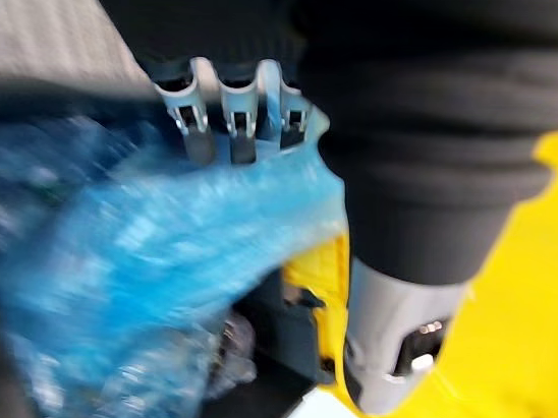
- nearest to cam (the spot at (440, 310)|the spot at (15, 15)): spot at (440, 310)
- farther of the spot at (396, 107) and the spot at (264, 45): spot at (264, 45)
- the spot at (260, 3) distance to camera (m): 0.07
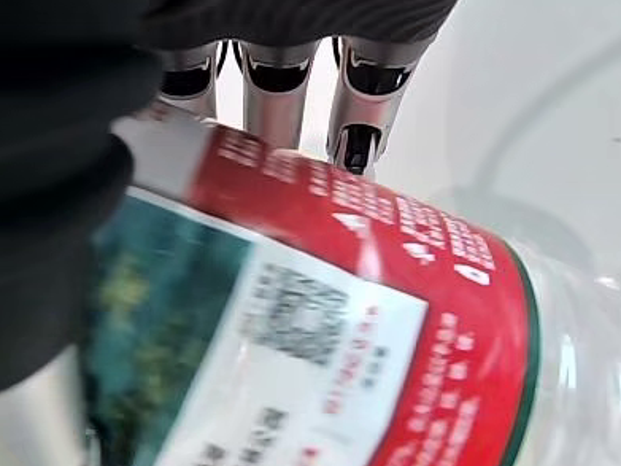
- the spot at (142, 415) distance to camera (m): 0.07
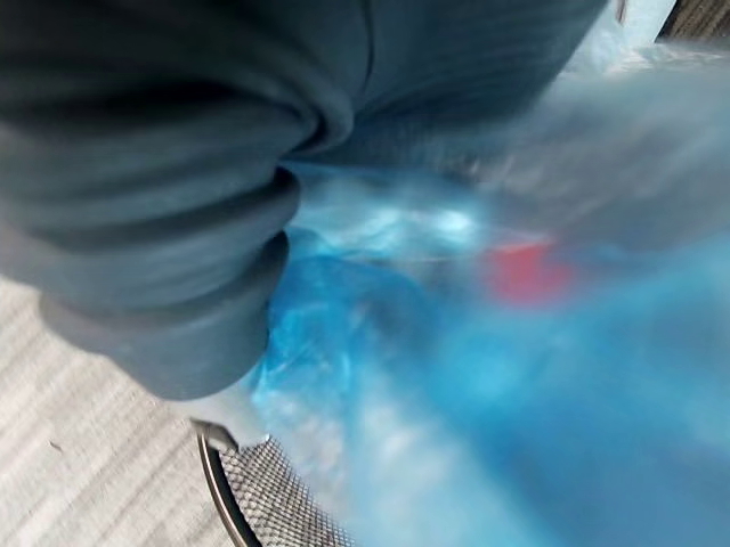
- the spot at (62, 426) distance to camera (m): 0.51
